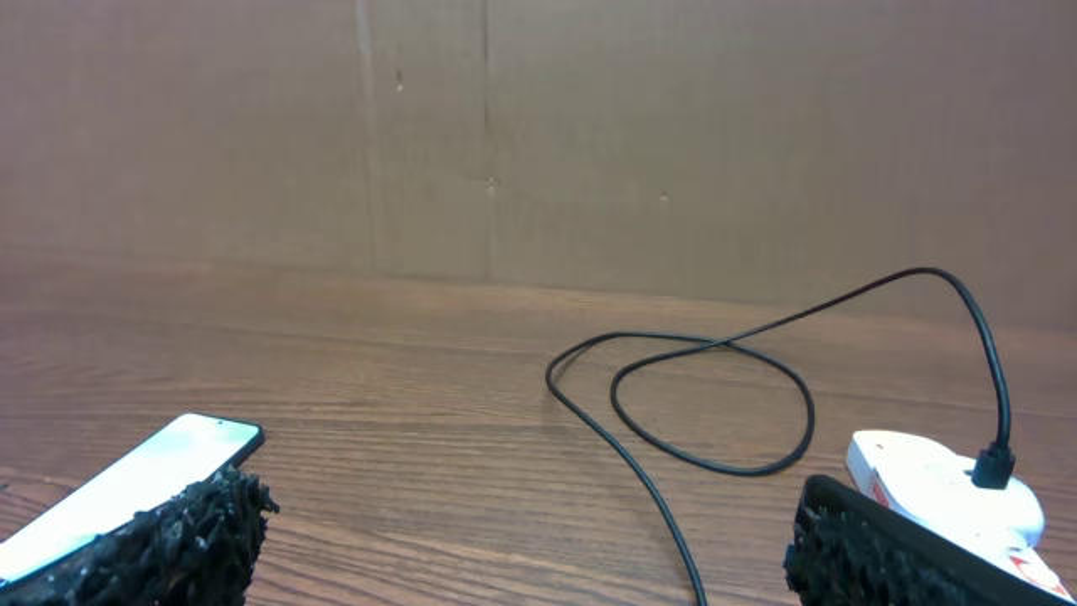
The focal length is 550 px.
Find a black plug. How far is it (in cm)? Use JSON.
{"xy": [993, 470], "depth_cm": 26.9}
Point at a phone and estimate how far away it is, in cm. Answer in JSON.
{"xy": [199, 445], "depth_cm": 37.6}
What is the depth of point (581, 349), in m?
0.514
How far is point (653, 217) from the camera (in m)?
0.591
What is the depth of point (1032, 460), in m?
0.375
